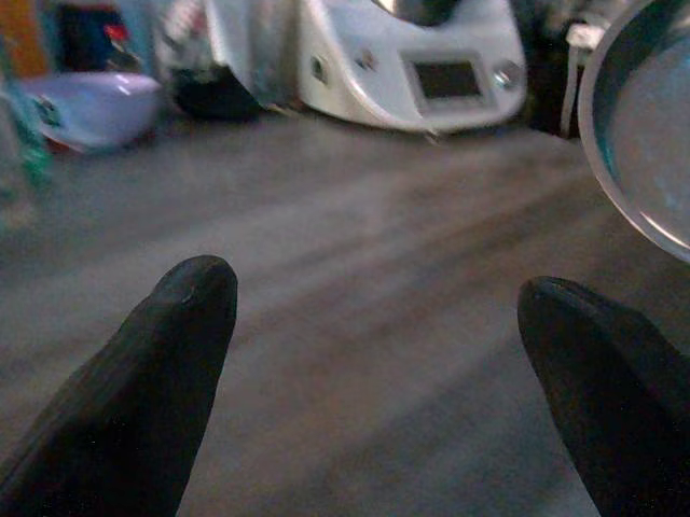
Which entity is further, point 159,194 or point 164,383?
point 159,194

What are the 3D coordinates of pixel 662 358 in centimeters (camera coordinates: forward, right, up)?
(6.6, 4.7, -1.5)

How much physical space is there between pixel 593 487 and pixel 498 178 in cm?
36.8

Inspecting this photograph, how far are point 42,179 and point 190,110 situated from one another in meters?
0.23

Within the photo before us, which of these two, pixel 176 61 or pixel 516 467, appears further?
pixel 176 61

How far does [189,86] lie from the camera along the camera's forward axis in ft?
1.85

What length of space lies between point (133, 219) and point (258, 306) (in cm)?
15.3

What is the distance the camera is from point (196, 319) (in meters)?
0.08

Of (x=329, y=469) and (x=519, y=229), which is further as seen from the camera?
(x=519, y=229)

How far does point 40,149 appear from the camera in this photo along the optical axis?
1.283 feet

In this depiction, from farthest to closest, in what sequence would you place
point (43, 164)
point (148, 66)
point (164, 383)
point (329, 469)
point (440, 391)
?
point (148, 66)
point (43, 164)
point (440, 391)
point (329, 469)
point (164, 383)

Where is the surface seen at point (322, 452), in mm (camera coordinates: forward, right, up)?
(165, -11, -74)

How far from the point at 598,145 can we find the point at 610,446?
189 mm

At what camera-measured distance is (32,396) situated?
18.7cm

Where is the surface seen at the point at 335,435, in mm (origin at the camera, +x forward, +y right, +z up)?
(171, -6, -70)

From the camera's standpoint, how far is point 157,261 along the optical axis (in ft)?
0.91

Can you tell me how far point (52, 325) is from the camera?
225 millimetres

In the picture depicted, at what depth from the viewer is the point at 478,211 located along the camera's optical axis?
13.72 inches

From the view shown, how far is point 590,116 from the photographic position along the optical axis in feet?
0.71

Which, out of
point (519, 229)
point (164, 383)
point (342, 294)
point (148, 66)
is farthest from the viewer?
point (148, 66)

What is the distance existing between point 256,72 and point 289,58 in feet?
0.17

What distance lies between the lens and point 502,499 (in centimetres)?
15.0

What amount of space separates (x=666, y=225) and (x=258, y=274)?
21.4 centimetres
